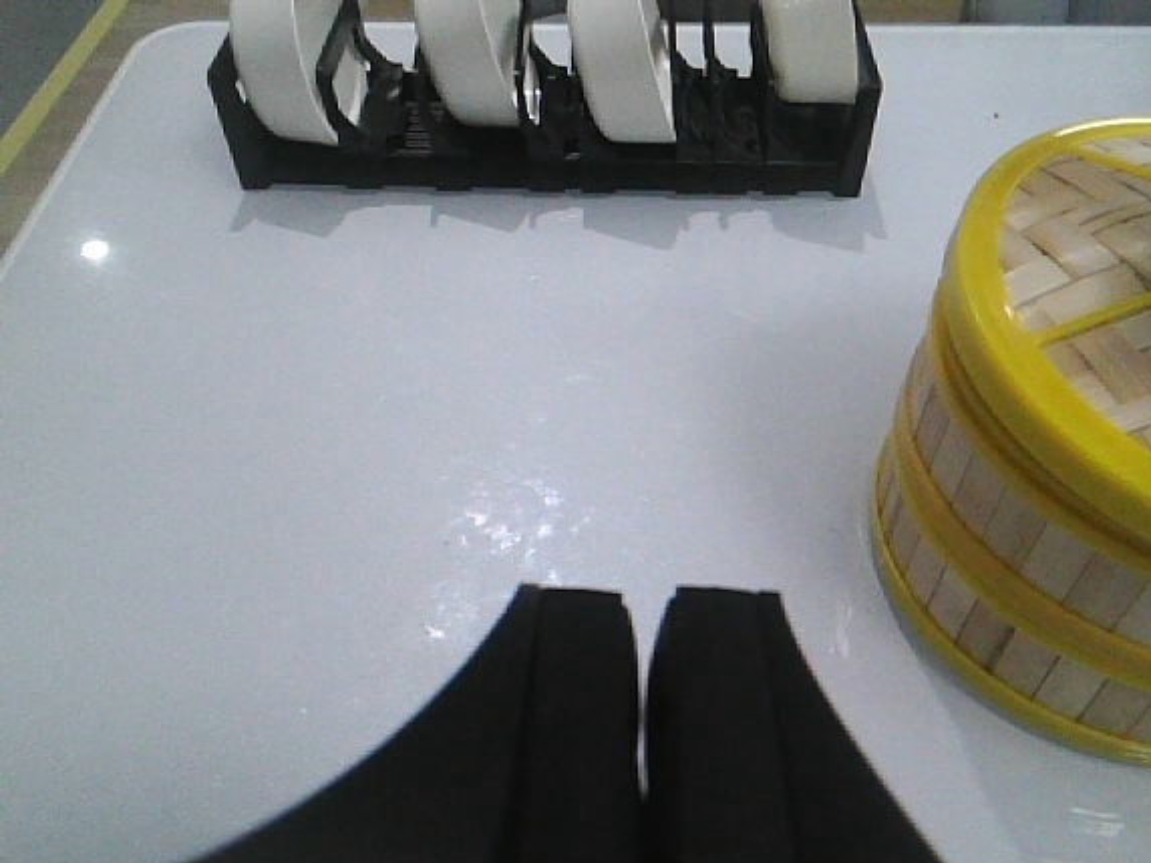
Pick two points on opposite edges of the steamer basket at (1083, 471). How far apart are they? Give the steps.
Physical size ≈ 25.1 cm
Opposite edges: (1081, 127), (1081, 745)
Size in the image = 745 - 127 = 618 px
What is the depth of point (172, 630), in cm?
42.7
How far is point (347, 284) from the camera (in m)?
0.584
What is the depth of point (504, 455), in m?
0.499
